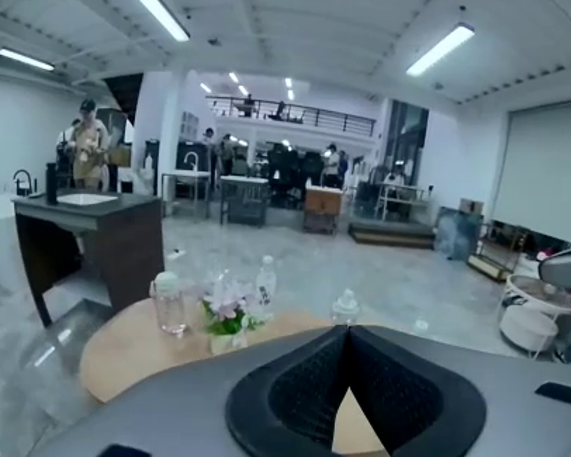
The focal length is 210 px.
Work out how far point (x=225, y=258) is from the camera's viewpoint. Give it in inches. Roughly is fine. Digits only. 91
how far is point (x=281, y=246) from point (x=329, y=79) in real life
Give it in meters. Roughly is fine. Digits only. 2.83
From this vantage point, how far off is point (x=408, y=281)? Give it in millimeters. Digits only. 1956
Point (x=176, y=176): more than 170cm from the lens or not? Yes
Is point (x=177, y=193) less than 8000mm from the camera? Yes
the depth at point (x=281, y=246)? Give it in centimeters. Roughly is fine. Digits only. 278
